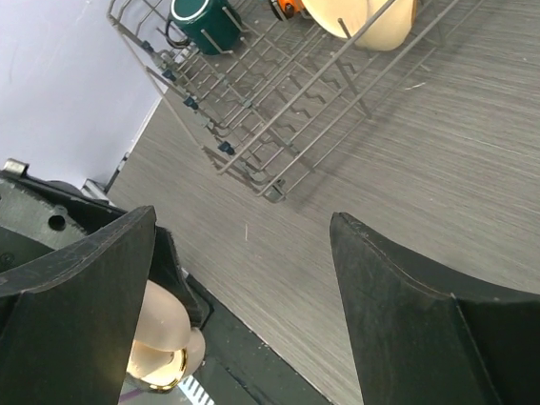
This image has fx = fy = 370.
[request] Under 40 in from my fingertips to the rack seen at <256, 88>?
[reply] yes
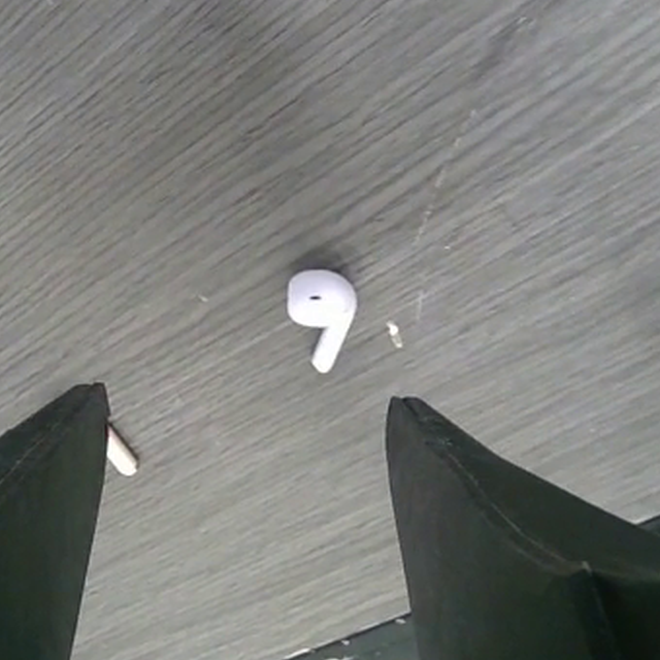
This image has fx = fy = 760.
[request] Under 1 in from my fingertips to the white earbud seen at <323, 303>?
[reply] no
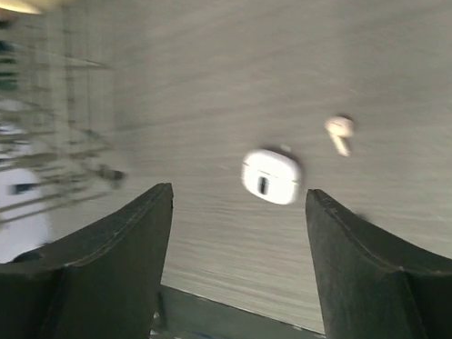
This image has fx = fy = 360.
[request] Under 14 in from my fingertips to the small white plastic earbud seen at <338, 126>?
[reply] yes
